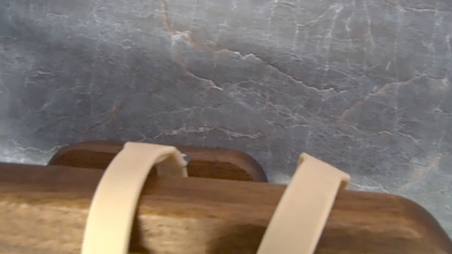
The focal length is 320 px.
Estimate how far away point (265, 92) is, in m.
0.182
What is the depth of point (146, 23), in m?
0.189
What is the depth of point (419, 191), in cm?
17.4
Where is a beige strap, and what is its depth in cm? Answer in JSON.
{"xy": [295, 227], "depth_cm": 9.1}
